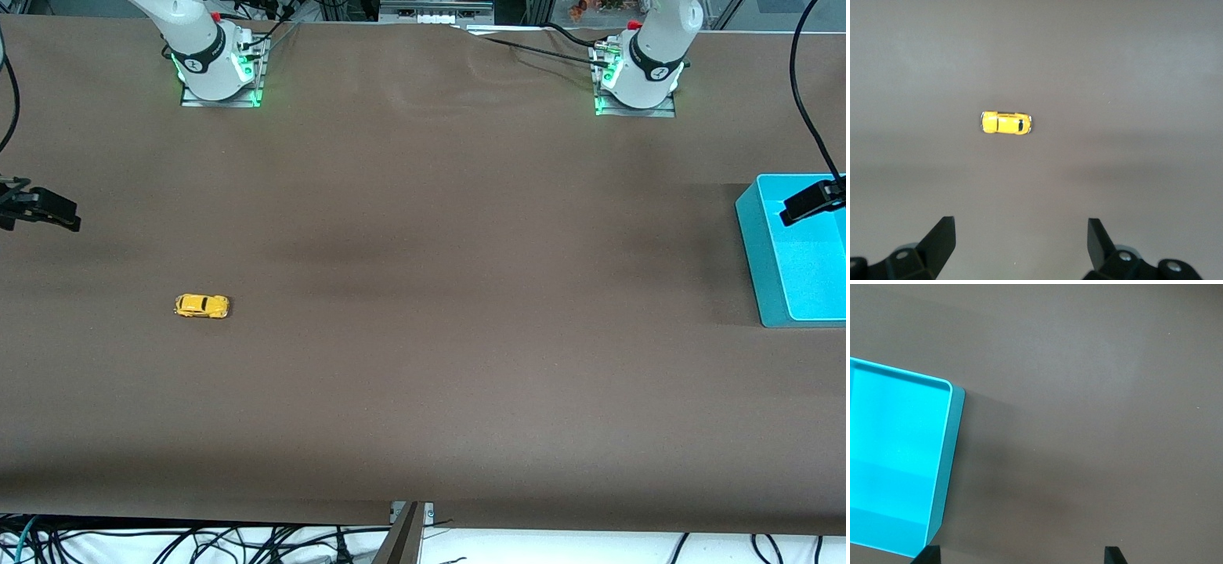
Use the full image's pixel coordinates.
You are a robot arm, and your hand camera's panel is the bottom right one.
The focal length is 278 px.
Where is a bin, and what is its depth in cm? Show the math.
Location: (881, 458)
Edges: (855, 543), (888, 367)
Apparent size = √((888 - 855)² + (543 - 367)²) = 179 px
Actual size ≈ 33.3 cm
Distance = focal length · actual size / apparent size = 278 · 33.3 / 179 = 51.7 cm
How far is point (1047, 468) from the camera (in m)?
0.56
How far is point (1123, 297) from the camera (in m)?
0.51
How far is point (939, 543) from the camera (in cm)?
60.1
